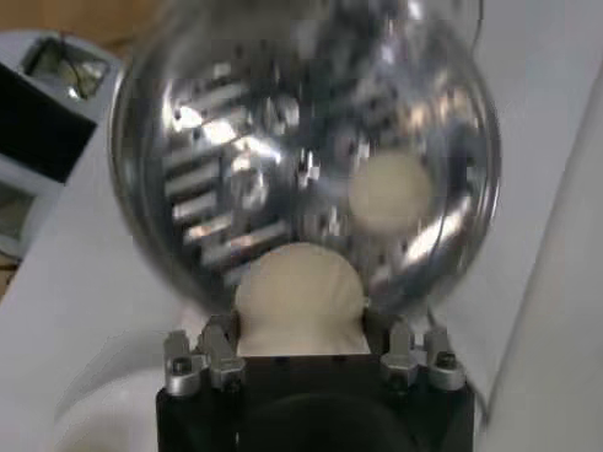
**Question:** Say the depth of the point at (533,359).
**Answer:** 502 millimeters

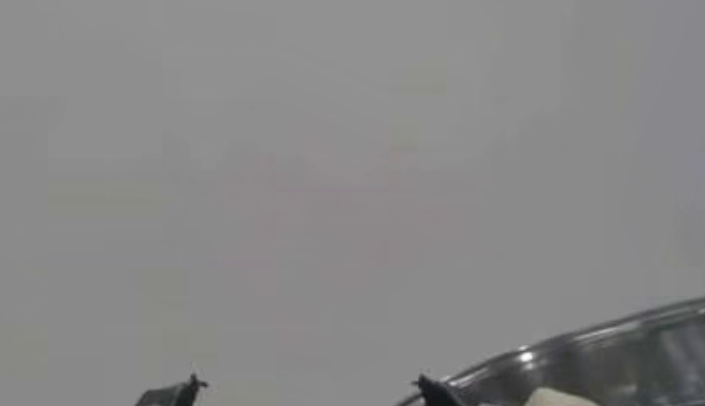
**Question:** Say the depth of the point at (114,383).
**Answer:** 595 millimeters

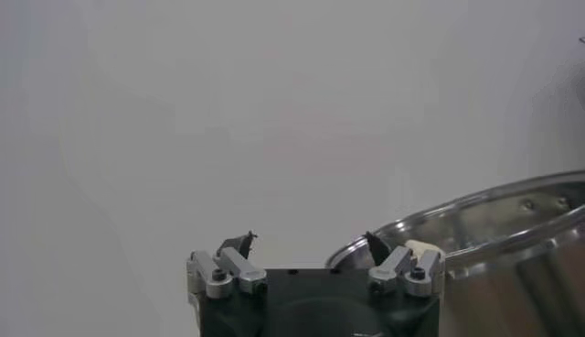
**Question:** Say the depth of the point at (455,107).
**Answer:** 753 millimeters

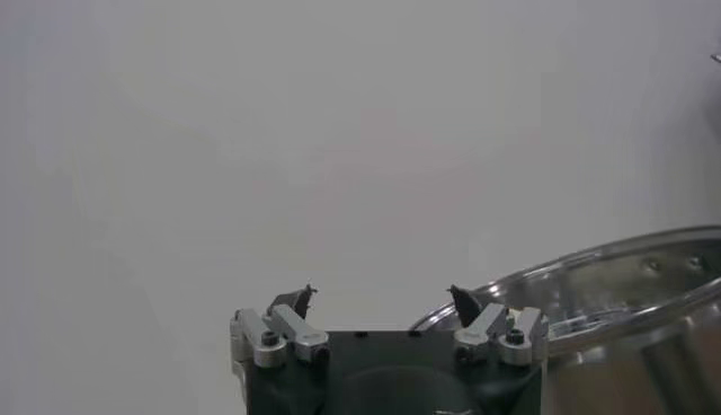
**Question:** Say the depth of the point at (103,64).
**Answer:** 650 millimeters

